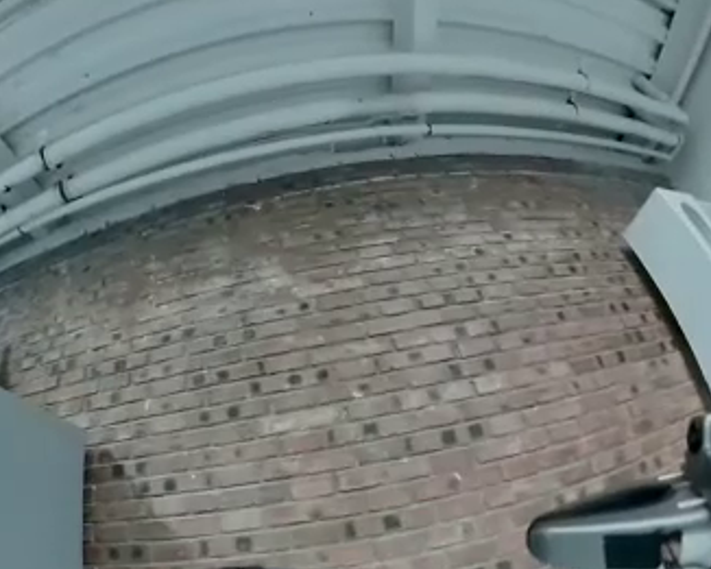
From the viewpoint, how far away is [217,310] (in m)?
0.991

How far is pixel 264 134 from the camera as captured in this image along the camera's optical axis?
129.4 cm

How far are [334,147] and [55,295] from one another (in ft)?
4.542

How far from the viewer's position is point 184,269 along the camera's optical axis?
1.103m

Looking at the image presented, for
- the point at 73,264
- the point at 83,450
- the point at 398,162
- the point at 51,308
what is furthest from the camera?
the point at 398,162

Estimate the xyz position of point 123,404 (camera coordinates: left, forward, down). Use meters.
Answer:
(0.664, 0.749, 0.320)

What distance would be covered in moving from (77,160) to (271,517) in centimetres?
158.2

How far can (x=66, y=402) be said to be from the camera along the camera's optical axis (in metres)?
0.721

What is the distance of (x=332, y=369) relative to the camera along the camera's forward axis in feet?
2.938

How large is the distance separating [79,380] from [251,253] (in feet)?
2.449

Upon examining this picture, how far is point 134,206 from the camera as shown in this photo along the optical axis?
1.367 meters

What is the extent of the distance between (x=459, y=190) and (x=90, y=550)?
1.826 meters

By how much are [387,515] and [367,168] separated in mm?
1344

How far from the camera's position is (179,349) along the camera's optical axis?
886 millimetres

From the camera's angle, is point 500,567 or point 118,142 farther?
point 118,142

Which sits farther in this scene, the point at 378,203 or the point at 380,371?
the point at 378,203

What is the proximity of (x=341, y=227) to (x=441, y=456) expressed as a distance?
836 millimetres

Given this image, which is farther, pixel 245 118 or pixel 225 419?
pixel 245 118

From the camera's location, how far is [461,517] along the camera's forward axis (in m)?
0.685

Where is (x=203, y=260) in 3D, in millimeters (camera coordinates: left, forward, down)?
(528, 1134, -110)

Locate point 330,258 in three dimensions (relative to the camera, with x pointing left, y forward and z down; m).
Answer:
(0.082, 1.166, -0.089)

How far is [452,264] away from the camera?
3.932ft

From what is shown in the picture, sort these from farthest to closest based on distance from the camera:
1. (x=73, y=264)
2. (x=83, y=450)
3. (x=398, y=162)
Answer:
(x=398, y=162), (x=73, y=264), (x=83, y=450)
